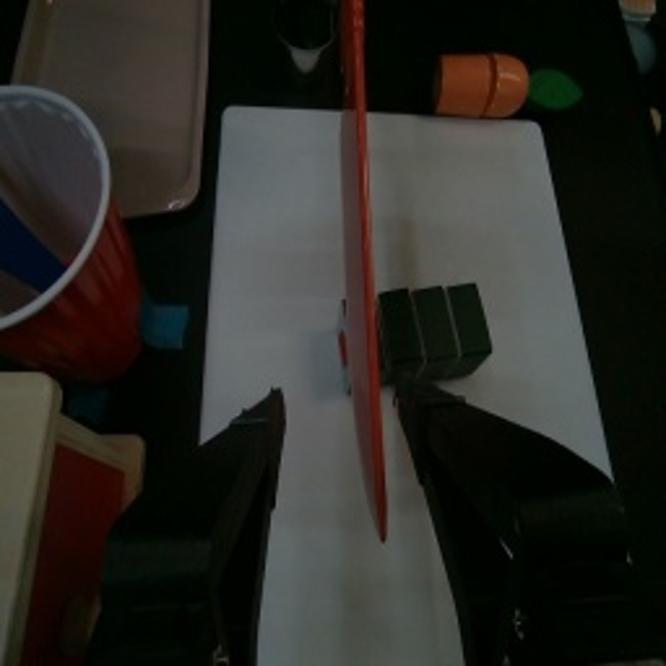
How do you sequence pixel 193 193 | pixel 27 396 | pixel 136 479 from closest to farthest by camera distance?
pixel 27 396 → pixel 136 479 → pixel 193 193

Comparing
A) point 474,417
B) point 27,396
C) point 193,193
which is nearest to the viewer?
point 474,417

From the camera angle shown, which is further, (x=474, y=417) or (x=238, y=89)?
(x=238, y=89)

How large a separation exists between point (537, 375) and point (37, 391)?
0.294 metres

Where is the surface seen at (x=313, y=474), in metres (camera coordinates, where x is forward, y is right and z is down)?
(0.258, -0.013, 0.065)

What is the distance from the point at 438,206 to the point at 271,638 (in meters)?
0.257

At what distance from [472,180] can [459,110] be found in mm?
48

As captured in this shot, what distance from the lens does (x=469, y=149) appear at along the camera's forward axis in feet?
1.103

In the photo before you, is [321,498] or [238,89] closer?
[321,498]

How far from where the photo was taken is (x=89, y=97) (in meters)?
0.320

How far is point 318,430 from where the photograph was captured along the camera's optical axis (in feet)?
0.873

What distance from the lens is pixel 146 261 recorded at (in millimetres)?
288

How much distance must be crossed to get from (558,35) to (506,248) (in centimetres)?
19.9

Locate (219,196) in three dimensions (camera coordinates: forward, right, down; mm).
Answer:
(308, -88, -83)

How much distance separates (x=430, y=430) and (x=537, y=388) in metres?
0.205

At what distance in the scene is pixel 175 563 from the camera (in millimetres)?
69

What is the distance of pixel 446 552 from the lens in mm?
111

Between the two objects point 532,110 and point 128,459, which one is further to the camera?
point 532,110

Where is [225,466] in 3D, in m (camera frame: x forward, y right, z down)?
(0.091, -0.025, 0.022)

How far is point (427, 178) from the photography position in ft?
1.068

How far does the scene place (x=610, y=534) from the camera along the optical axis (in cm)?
7.2

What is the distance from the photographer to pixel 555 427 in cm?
27.7

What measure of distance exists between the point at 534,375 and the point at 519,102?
0.174 metres
